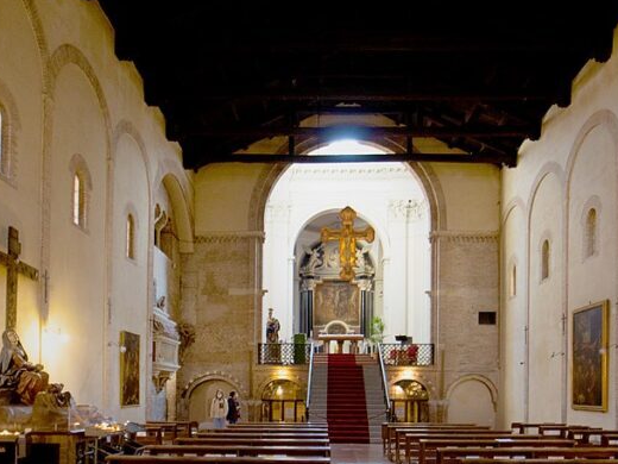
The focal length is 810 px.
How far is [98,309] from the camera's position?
51.9 feet

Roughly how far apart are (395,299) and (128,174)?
1706 centimetres

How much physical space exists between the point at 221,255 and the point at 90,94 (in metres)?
11.0

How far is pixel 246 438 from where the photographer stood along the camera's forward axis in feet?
34.7

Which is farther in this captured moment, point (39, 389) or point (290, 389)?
point (290, 389)

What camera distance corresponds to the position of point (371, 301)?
36569 mm

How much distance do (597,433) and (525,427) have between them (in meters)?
4.42

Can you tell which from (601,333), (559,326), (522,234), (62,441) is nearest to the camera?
(62,441)

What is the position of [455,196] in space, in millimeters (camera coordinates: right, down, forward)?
(4754, -1116, 26210)

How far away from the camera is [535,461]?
23.3 ft

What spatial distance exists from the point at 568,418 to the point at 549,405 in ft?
5.23

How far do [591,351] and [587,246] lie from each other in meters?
2.31

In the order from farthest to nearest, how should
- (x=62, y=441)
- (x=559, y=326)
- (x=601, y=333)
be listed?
(x=559, y=326), (x=601, y=333), (x=62, y=441)

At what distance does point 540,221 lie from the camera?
21614 mm

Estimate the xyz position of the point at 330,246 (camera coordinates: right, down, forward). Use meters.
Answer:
(1.03, 0.72, 37.61)

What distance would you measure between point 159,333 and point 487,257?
11.0 meters

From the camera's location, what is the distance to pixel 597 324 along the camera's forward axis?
1636cm

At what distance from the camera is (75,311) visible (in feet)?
47.5

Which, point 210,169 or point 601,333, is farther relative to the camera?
point 210,169

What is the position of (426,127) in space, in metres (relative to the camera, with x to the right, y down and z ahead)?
(3.31, -2.91, 22.97)

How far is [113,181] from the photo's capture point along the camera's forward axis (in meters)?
16.9

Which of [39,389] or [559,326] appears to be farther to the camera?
[559,326]

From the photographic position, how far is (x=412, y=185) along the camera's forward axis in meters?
33.2
